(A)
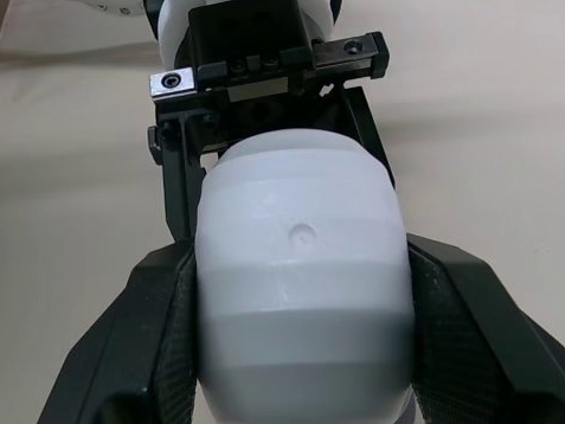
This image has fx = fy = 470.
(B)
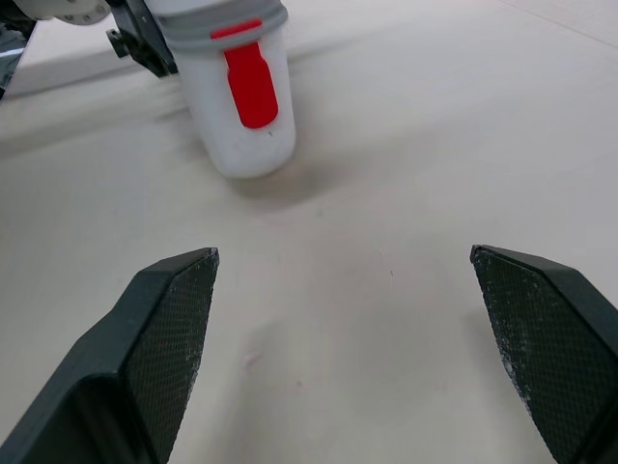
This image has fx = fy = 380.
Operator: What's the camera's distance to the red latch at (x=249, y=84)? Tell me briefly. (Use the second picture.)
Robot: Depth: 14.9 centimetres.
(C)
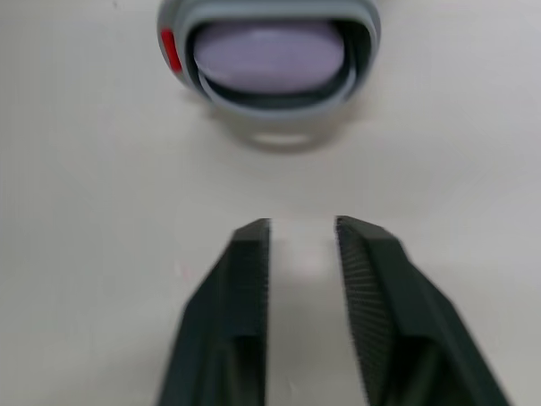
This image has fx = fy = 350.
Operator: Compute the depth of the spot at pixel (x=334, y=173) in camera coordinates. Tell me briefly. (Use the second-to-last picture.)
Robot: 17.4 centimetres or so.
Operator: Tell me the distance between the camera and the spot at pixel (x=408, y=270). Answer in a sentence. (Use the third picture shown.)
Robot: I'd estimate 6.7 centimetres.
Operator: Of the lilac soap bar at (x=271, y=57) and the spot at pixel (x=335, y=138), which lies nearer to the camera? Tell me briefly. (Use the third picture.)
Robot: The lilac soap bar at (x=271, y=57).
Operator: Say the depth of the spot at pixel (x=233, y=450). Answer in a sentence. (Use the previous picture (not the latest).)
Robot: Its depth is about 9.8 centimetres.
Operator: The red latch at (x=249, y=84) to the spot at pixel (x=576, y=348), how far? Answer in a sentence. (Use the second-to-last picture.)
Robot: They're about 13.6 centimetres apart.
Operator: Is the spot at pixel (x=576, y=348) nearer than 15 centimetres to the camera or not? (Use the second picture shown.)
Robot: yes
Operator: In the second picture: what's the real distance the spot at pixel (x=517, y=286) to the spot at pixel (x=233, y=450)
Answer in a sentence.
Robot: It's about 8.1 centimetres.
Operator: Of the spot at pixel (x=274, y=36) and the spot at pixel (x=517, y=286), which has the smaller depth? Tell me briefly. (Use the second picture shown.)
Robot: Should be the spot at pixel (x=517, y=286).
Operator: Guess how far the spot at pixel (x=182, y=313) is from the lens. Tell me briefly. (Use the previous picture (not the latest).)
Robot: Estimated at 7.6 centimetres.
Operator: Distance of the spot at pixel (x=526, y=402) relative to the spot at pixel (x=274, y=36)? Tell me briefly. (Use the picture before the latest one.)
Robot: About 14.5 centimetres.
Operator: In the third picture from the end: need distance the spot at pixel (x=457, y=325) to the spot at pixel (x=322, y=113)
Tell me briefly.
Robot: About 10.7 centimetres.
